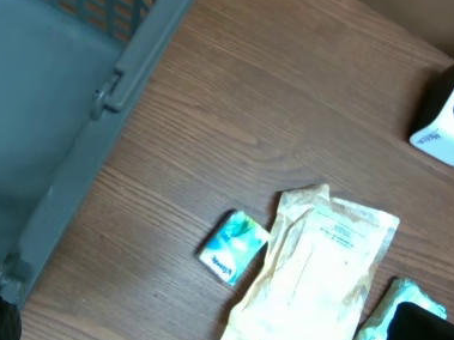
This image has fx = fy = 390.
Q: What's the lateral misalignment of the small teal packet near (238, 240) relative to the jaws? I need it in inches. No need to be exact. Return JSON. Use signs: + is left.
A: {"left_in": -2}
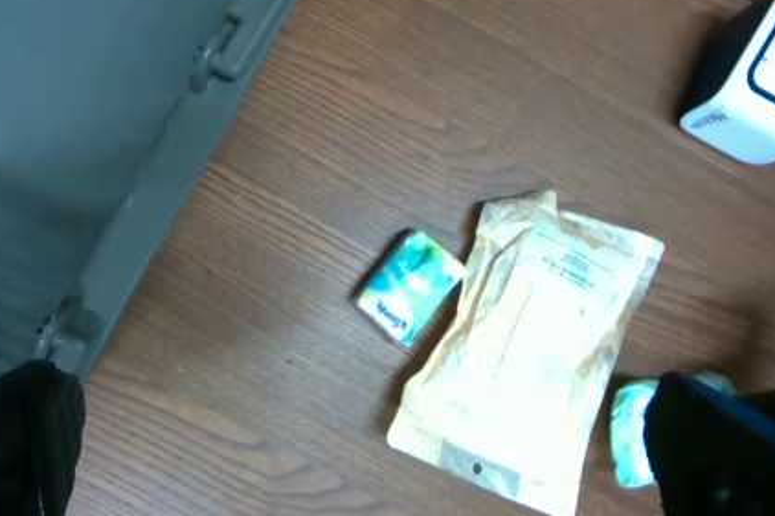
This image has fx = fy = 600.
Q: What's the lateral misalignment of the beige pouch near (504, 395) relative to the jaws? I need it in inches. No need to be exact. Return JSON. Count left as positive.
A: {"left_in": -4}
